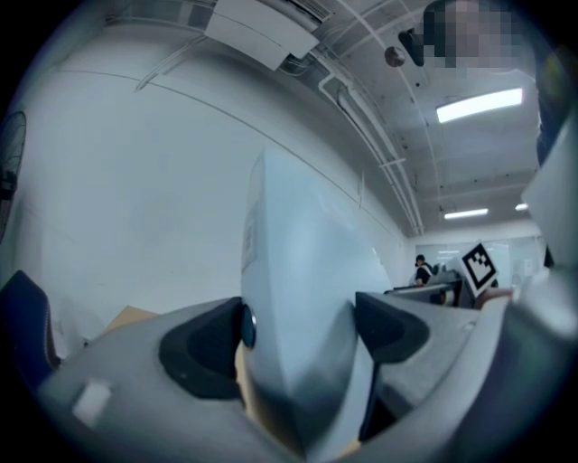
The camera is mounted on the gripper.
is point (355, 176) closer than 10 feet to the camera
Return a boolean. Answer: true
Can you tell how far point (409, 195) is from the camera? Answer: 7.7 feet
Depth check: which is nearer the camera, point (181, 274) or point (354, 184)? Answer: point (181, 274)
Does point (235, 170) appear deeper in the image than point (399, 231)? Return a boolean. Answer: false
